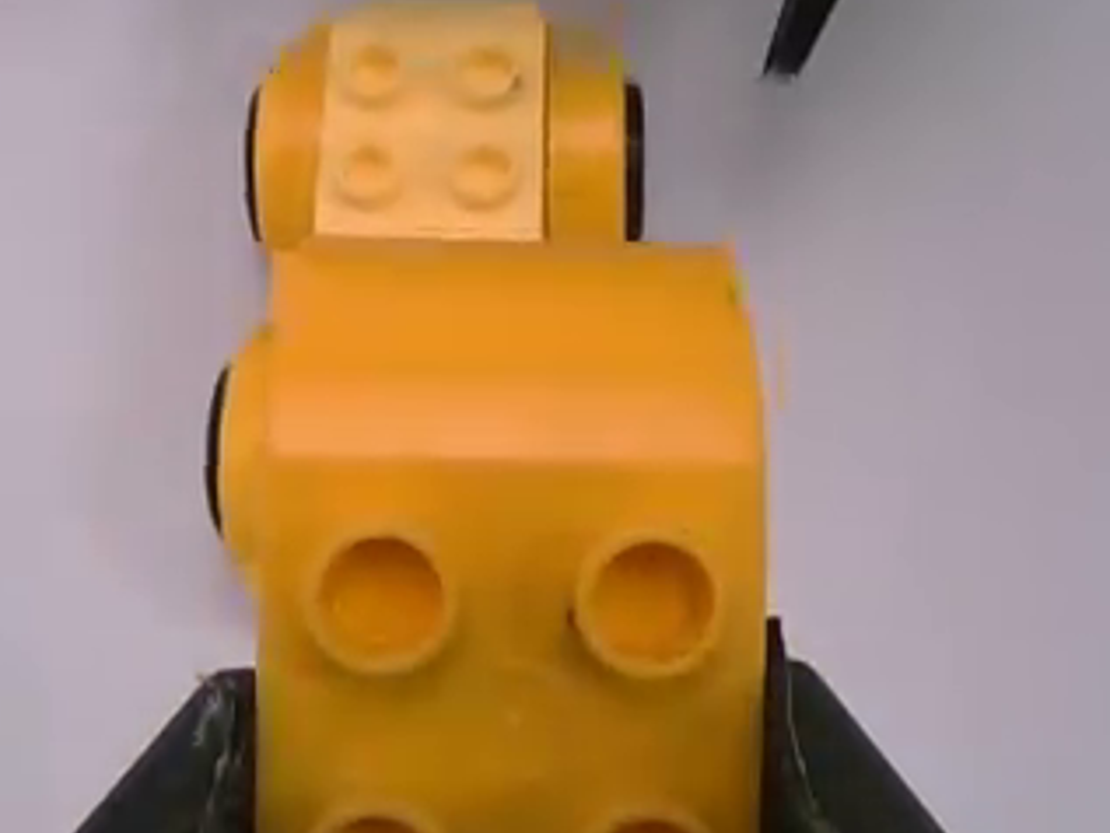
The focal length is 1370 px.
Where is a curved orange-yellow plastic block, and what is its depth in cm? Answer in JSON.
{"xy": [491, 442], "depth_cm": 8.6}
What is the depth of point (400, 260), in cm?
9.7
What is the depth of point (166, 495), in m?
0.214
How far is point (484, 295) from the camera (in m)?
0.093
